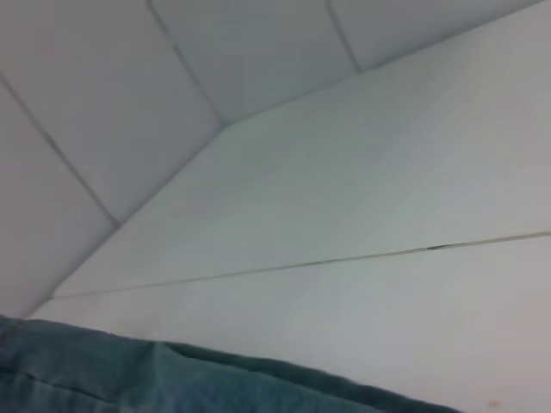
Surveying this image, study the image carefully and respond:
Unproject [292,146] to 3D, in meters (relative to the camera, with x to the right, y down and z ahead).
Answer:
(0.018, -0.099, 0.839)

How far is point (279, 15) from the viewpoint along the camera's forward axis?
941 mm

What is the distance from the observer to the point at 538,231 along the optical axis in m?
0.382

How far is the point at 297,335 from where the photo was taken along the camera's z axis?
428mm

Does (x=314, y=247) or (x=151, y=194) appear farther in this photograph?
(x=151, y=194)

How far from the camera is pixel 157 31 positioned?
1059mm

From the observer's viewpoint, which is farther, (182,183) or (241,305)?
(182,183)

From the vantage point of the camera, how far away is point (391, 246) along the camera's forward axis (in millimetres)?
463

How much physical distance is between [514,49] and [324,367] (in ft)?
1.674

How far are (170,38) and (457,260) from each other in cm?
85.7

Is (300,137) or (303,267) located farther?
(300,137)

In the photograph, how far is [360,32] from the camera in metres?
0.896

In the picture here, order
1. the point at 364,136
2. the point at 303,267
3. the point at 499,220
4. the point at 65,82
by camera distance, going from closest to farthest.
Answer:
1. the point at 499,220
2. the point at 303,267
3. the point at 364,136
4. the point at 65,82

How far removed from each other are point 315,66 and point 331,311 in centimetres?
65.0

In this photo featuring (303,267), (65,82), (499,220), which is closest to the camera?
(499,220)

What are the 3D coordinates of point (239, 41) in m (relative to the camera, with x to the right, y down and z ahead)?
(-0.080, -0.321, 1.012)

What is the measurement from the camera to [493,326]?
1.084ft

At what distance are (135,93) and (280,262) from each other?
612 millimetres

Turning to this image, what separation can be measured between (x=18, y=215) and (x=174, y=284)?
36.0cm

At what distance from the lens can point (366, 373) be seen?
13.89 inches

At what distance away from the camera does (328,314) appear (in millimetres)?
430

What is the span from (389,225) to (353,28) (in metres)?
0.518

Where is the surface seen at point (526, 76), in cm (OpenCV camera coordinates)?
(27.9, -15.0, 59.8)
